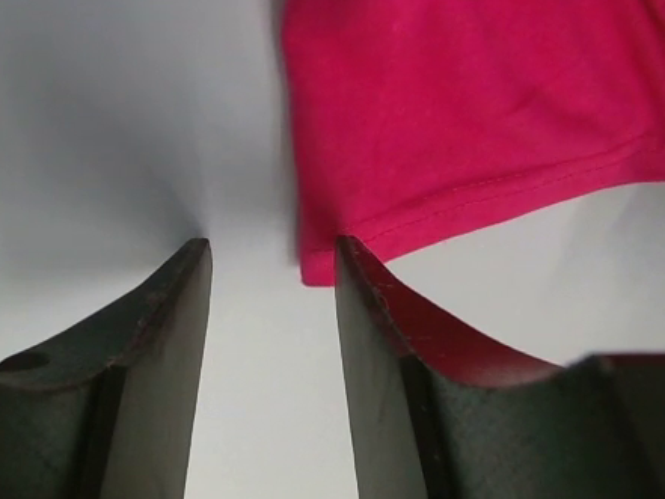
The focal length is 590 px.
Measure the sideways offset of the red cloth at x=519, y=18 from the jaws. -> 6.2 centimeters to the right
